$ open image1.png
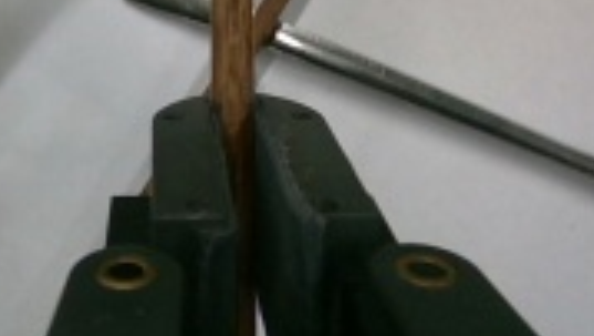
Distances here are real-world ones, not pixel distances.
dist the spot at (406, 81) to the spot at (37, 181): 9 centimeters
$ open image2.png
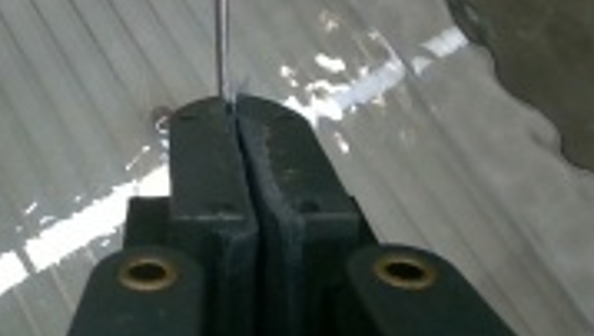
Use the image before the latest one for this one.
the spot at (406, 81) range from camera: 19 centimeters
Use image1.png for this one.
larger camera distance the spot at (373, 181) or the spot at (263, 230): The spot at (373, 181)
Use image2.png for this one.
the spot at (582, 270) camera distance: 22 centimeters
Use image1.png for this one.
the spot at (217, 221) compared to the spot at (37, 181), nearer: The spot at (217, 221)
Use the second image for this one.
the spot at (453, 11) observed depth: 22 centimeters
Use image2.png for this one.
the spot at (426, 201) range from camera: 22 centimeters
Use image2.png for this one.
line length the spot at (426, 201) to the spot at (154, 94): 8 centimeters
